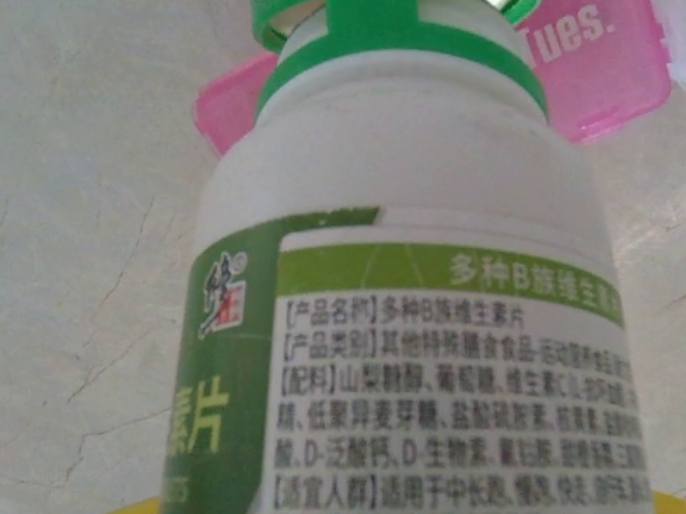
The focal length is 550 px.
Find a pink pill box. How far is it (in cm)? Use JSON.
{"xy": [601, 69], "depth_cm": 9.6}
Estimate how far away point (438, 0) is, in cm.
6.0
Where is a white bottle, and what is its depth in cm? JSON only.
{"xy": [412, 303], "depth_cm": 4.4}
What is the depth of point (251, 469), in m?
0.041
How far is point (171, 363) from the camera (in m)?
0.172
